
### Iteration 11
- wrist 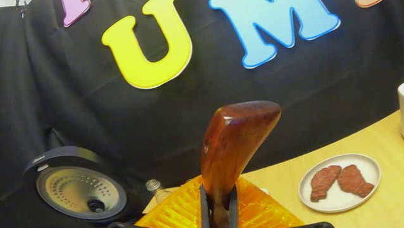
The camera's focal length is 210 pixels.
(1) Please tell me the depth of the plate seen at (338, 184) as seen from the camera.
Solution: It's 0.393 m away.
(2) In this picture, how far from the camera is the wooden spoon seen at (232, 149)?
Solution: Roughly 0.091 m.
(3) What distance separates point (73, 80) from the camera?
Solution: 0.731 m from the camera.

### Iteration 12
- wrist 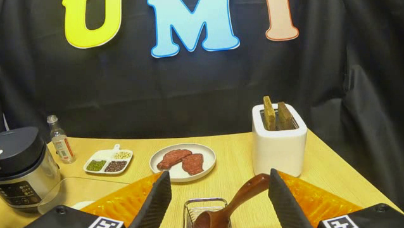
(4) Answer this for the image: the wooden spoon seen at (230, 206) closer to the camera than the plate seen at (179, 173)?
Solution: yes
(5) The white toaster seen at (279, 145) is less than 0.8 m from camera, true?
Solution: yes
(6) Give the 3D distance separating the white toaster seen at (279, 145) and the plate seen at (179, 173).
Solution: About 0.294 m.
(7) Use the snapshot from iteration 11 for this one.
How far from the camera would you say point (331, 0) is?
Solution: I'd estimate 0.485 m.
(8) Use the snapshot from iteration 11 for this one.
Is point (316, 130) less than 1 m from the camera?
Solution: yes
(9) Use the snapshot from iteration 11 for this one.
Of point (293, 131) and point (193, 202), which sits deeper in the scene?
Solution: Point (293, 131) is more distant.
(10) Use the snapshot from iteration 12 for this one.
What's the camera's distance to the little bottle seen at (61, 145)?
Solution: About 0.583 m.
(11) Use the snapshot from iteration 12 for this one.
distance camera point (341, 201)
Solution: Point (341, 201) sits about 0.084 m away.
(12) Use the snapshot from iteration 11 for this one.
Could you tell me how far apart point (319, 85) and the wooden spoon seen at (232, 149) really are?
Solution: Looks like 0.648 m.
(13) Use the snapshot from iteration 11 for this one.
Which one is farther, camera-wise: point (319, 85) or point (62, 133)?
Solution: Point (62, 133) is the more distant one.
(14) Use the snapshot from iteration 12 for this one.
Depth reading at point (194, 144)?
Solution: I'd say 0.682 m.
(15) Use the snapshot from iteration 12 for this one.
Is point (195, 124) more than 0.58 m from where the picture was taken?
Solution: yes
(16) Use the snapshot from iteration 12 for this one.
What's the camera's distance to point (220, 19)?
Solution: The camera is 0.755 m from point (220, 19).
